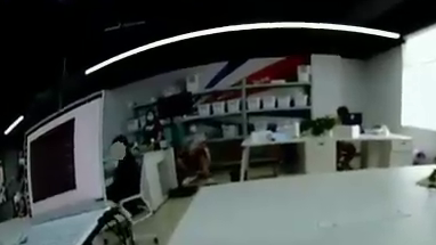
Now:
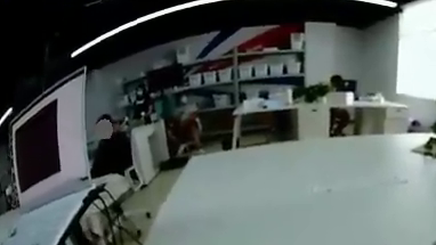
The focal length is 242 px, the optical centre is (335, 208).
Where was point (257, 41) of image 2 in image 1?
[264, 73]
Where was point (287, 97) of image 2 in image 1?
[294, 130]
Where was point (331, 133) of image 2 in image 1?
[338, 167]
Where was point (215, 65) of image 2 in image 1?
[223, 95]
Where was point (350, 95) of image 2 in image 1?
[356, 128]
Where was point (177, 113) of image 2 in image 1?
[186, 142]
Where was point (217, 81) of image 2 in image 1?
[225, 112]
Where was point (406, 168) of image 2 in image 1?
[411, 200]
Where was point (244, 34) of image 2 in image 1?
[252, 66]
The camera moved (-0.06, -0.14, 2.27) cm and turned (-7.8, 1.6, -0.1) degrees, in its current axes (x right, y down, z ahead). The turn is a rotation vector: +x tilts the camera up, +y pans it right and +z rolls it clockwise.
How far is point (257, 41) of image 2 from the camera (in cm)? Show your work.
Match in image 1: (264, 73)
Lens distortion: too large to triangulate
Depth by eye ≈ 428.0 cm
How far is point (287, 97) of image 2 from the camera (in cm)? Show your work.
Match in image 1: (294, 130)
Lens distortion: too large to triangulate
Depth by eye ≈ 304.8 cm
